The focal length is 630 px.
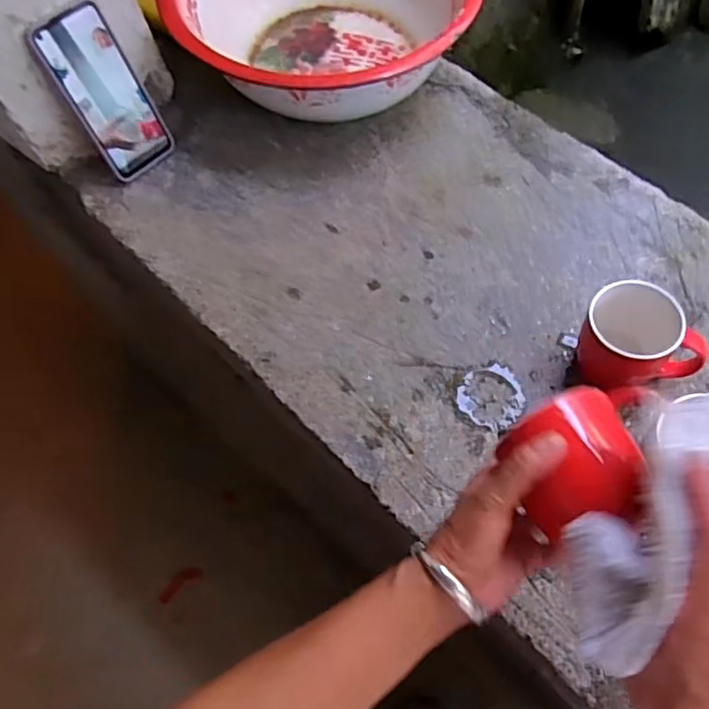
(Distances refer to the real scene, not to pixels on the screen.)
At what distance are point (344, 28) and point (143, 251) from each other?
1.364 ft

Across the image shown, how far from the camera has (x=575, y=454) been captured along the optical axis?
363 millimetres

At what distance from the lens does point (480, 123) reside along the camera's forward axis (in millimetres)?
780

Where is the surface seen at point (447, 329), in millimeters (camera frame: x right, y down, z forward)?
(96, -24, 632)

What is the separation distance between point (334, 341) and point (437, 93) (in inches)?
14.93

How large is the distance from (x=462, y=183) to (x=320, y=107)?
17.7 cm

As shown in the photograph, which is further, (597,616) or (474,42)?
(474,42)

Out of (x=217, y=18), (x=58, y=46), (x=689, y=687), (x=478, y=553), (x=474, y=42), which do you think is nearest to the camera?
(x=689, y=687)

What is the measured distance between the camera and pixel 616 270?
651mm

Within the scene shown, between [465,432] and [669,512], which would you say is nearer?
[669,512]

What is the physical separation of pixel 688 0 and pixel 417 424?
2035mm

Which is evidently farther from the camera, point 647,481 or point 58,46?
point 58,46

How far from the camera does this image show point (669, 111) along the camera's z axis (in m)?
1.831

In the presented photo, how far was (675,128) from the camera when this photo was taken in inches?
71.08

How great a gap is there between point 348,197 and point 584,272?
27.6 centimetres

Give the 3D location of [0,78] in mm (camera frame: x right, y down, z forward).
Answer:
(-332, -259, 656)

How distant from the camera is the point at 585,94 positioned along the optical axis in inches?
77.93

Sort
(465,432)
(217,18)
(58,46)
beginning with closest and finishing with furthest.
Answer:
(465,432), (58,46), (217,18)

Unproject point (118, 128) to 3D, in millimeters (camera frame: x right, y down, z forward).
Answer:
(-253, -244, 737)

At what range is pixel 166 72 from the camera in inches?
31.05

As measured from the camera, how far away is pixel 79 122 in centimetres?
71.9

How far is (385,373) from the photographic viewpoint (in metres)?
0.613

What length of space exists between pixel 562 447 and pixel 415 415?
9.80 inches
